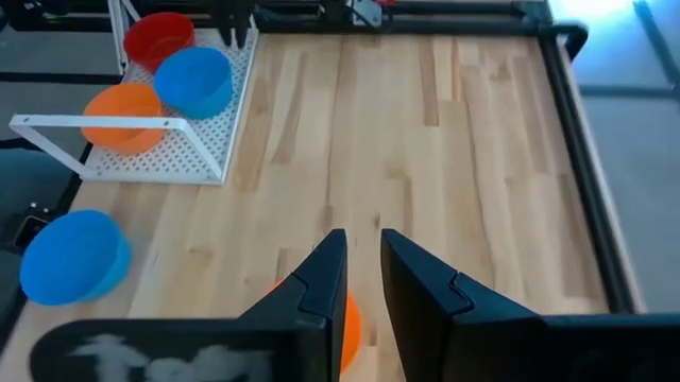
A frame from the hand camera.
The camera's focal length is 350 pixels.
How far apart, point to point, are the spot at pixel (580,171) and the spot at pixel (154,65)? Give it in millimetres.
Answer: 681mm
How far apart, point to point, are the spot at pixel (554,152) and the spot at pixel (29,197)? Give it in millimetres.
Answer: 798mm
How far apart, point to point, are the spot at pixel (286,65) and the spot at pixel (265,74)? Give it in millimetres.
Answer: 42mm
